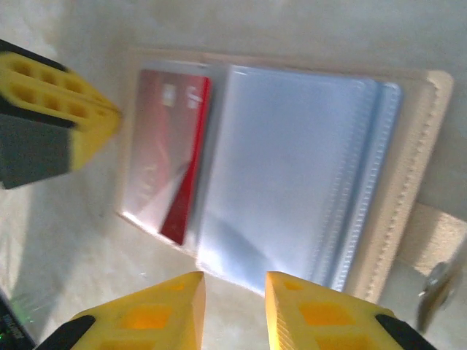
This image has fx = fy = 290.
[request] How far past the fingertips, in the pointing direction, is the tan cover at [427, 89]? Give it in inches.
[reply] 1.1 in.
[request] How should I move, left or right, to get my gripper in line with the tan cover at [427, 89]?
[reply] Right.
